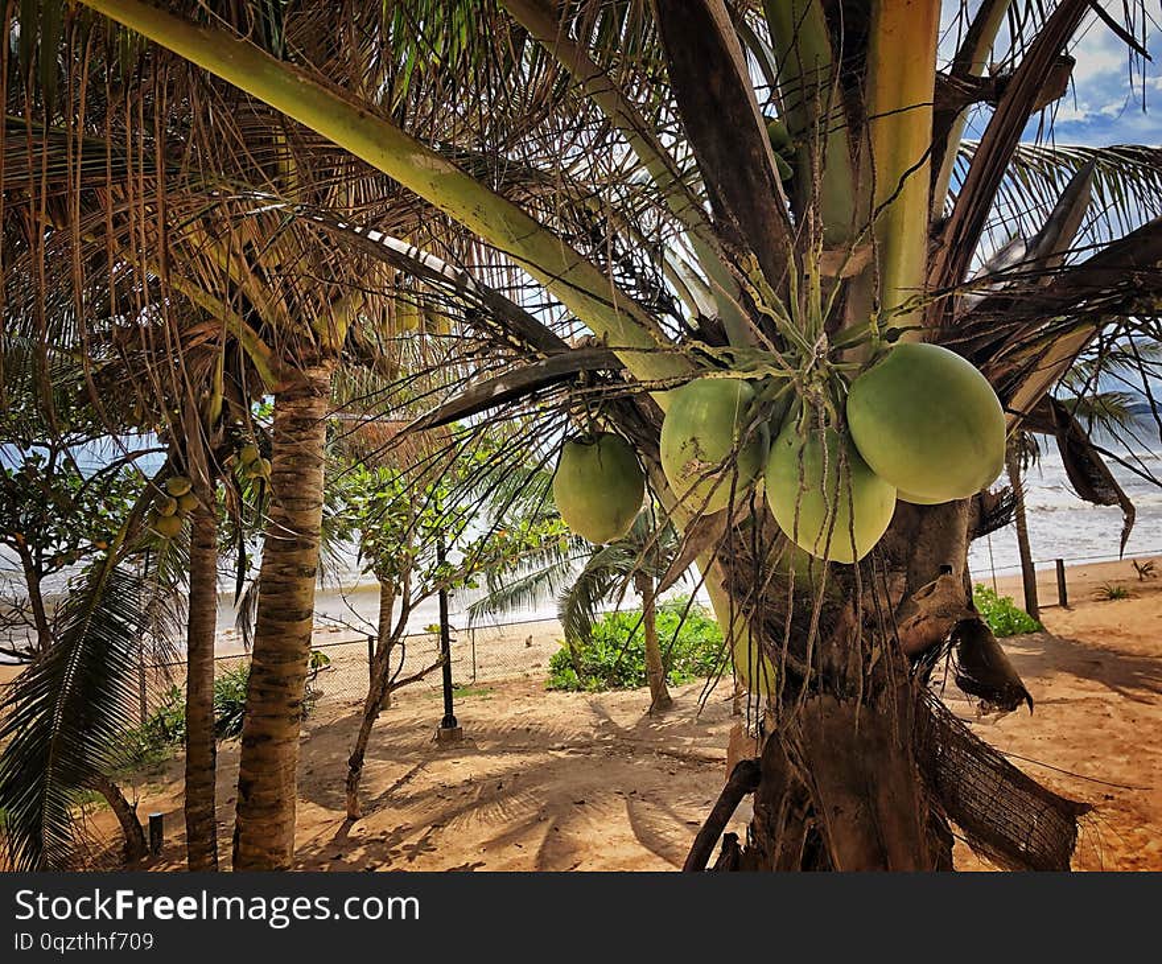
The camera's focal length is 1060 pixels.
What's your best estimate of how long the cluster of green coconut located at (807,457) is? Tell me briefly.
Somewhere around 64 cm.

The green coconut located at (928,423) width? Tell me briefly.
Around 20 cm, I'd say.

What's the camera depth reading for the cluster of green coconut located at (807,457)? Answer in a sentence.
The camera is 149 cm from the cluster of green coconut located at (807,457).

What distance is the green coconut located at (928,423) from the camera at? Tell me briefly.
Approximately 143 cm.

